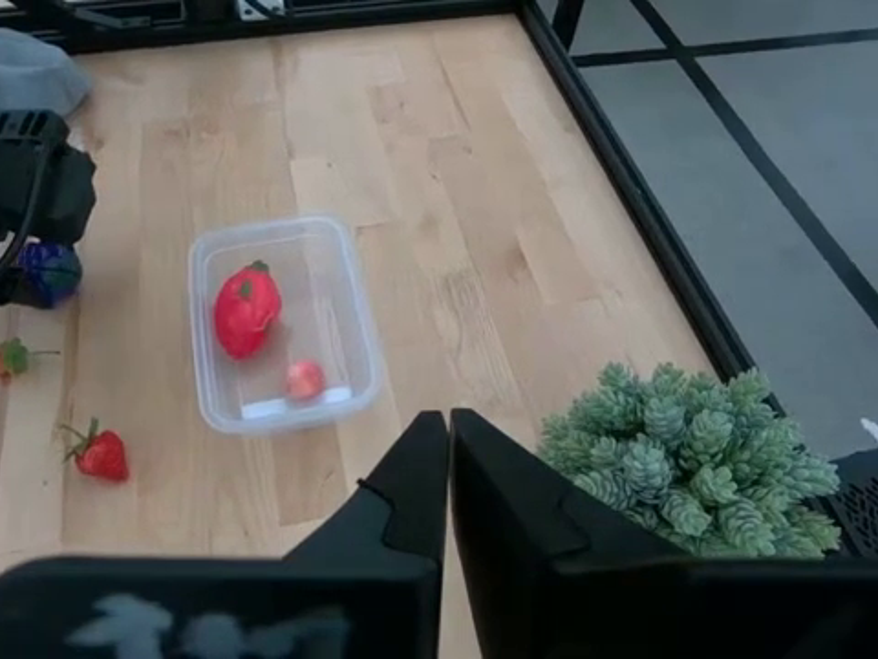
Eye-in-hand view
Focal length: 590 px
(1) If the red fruit located at (247, 304) stays put and the small strawberry located at (97, 454) is nudged so they touch, which way is the small strawberry located at (97, 454) nudged, left or right, as the camera sees it?
Solution: right
(2) For a loop over y counting down from height-1 in top-left-origin pixel coordinates, which is reached first, the small strawberry located at (97, 454) or the red fruit located at (247, 304)?
Solution: the small strawberry
(3) Rotate the picture so its right edge becomes the top. Is the small strawberry located at (97, 454) now above or below the red fruit located at (247, 304)?
Solution: below
